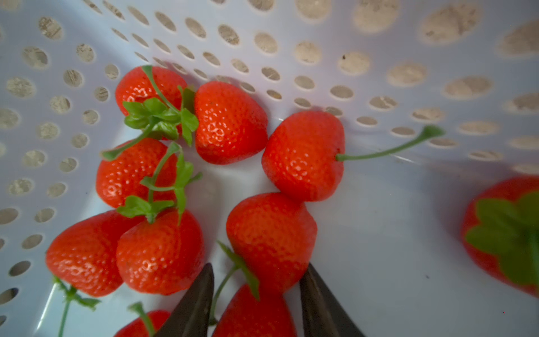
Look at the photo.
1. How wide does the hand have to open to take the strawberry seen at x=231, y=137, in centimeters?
3.3 cm
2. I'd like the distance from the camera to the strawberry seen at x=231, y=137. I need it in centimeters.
8.6 cm
